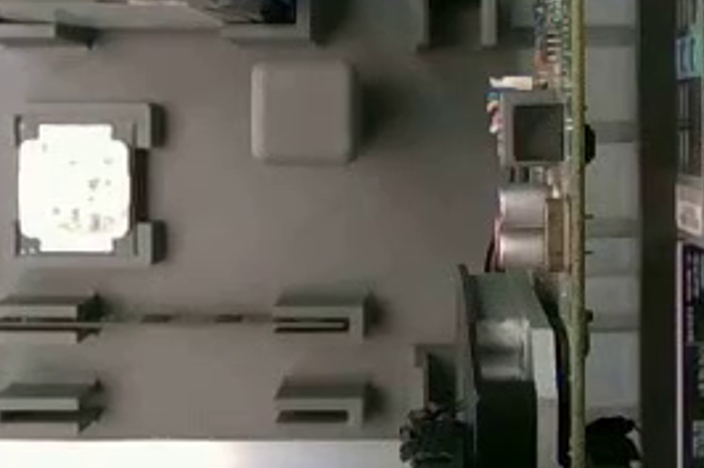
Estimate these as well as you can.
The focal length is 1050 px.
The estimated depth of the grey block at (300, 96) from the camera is 28.5 cm.
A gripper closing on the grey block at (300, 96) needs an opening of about 2.8 cm.
